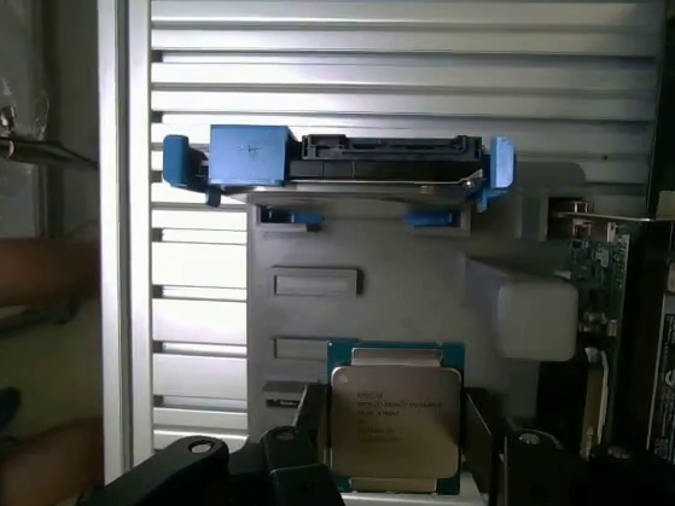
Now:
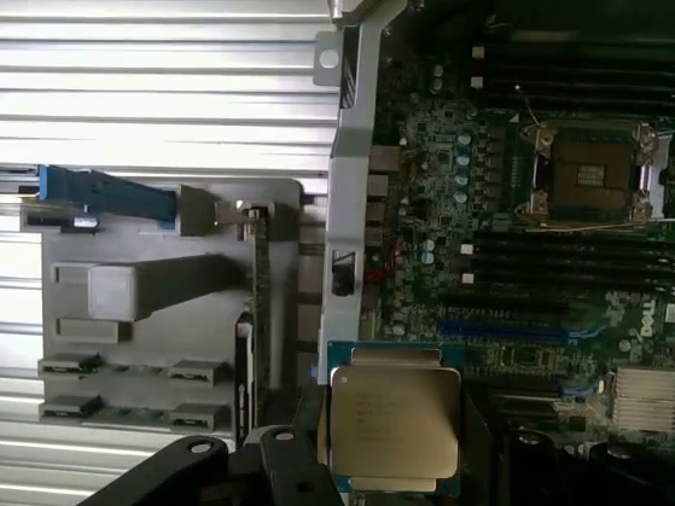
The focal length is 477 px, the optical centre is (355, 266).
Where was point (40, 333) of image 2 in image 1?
[243, 356]
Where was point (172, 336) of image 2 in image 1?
hidden
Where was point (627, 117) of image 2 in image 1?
out of view
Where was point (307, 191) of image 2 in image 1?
[591, 178]
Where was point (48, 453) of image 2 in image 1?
hidden
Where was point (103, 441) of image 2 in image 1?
hidden
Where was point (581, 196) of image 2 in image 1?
out of view
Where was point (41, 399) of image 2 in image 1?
[239, 434]
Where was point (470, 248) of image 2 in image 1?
out of view
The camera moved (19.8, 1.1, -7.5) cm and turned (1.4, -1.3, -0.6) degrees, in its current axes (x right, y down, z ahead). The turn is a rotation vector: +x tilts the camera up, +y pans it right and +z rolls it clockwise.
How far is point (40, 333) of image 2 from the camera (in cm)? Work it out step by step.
Match in image 1: (243, 356)
Lens distortion: small
Corrected for the turn = (243, 356) rotated by (-1.4, 1.3, 0.6) degrees = (253, 367)
Disparity in x = 253 - 40 = 213 px
Pixels from centre = 253 - 355 = -102 px
Depth = (focal length * move right - pixels from centre * move ahead) / disparity = (477 * 19.8 - (-102) * (-7.5)) / 213 = (9444.6 - 765) / 213 = 8679.6 / 213 = 40.7 cm
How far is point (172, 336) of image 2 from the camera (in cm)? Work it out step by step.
Match in image 1: hidden, so can't triangulate
Depth ~ 38.8 cm
